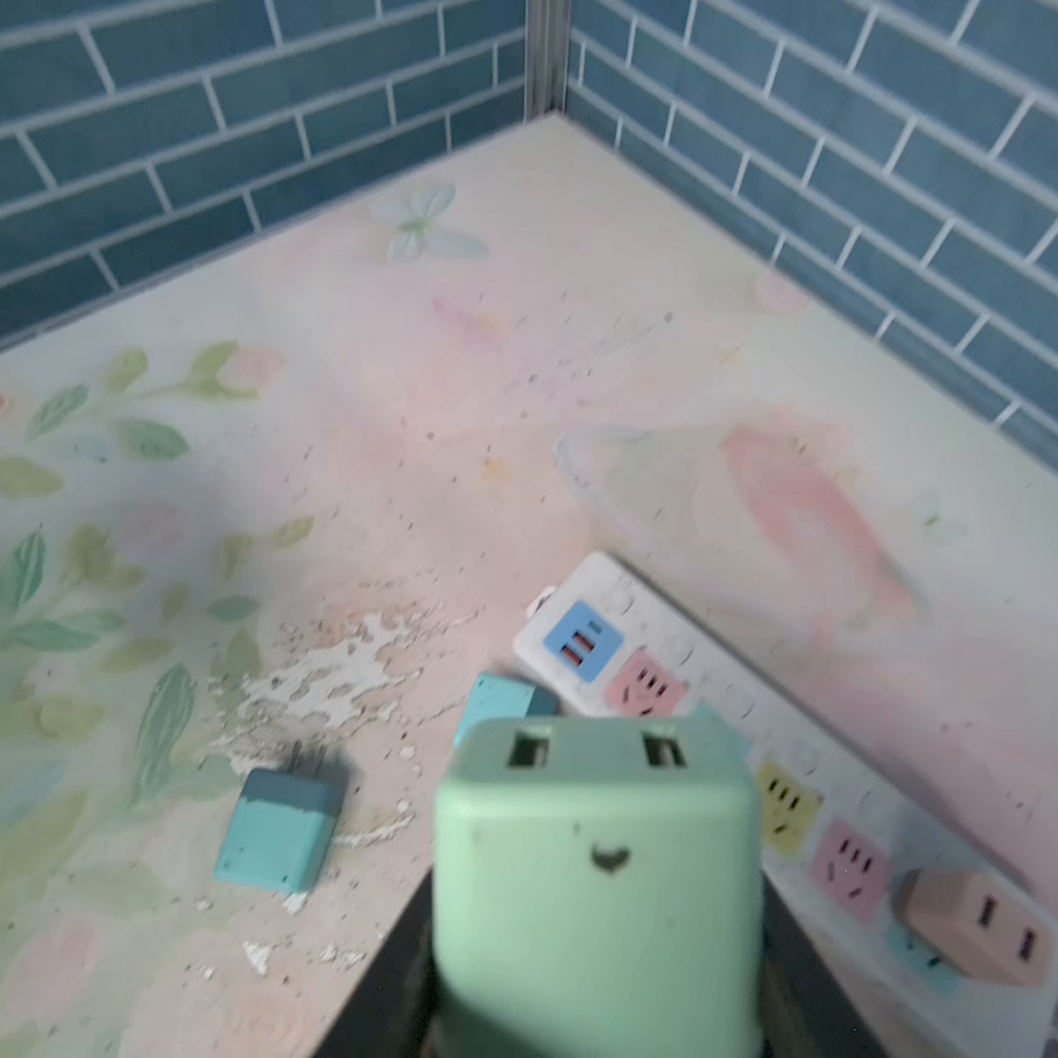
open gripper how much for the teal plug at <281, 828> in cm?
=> around 4.5 cm
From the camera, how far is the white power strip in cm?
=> around 27.4 cm
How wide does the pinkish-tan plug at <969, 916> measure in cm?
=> around 4.0 cm
